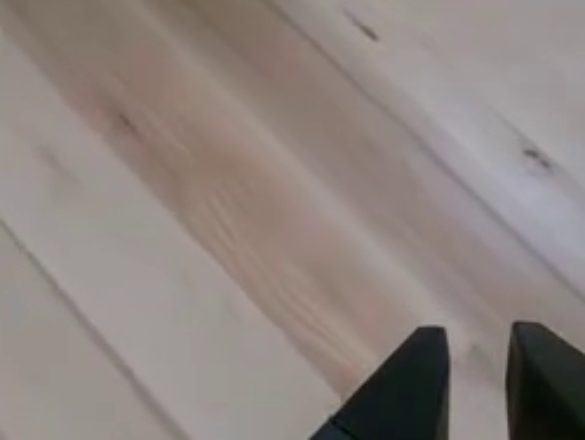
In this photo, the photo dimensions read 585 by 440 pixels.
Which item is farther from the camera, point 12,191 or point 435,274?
point 12,191

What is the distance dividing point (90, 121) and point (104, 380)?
93 millimetres

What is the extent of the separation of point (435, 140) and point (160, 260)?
10.4cm

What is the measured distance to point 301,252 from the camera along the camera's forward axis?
0.261m

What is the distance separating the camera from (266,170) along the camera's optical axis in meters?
0.270

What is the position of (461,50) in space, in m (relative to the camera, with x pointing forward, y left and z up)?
(0.267, -0.061, 0.061)

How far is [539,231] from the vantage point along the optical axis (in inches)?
9.71

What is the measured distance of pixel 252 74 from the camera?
280mm

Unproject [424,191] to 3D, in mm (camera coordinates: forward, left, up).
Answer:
(257, -46, 10)

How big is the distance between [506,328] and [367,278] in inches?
1.92

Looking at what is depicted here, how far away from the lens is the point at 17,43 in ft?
0.987

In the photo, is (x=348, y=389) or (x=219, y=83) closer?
(x=348, y=389)

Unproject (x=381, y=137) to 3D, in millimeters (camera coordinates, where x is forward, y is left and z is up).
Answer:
(265, -32, 29)

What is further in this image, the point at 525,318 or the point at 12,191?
the point at 12,191

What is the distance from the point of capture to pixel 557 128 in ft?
0.832

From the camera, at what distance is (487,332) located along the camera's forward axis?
0.794ft

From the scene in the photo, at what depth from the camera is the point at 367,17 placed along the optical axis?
10.90 inches

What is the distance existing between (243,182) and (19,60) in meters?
0.100

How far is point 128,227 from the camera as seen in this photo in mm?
275

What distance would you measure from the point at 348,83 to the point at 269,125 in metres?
0.032

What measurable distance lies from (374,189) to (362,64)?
0.047 m
